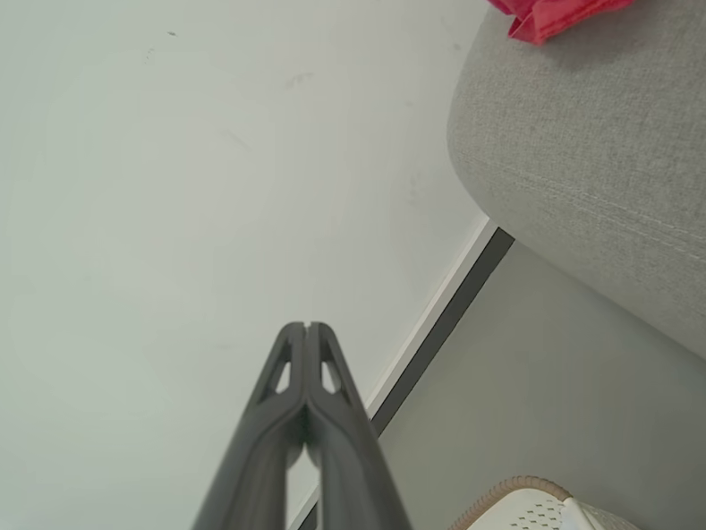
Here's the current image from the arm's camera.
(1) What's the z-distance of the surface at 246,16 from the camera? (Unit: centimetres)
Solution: About 55.4 cm.
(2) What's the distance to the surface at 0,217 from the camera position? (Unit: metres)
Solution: About 0.565 m.
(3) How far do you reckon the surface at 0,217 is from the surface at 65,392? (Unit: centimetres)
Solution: About 31.4 cm.
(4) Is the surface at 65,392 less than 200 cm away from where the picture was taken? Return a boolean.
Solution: True
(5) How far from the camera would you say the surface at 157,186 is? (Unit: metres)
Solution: About 0.603 m.
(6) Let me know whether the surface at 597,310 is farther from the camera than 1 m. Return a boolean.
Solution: False
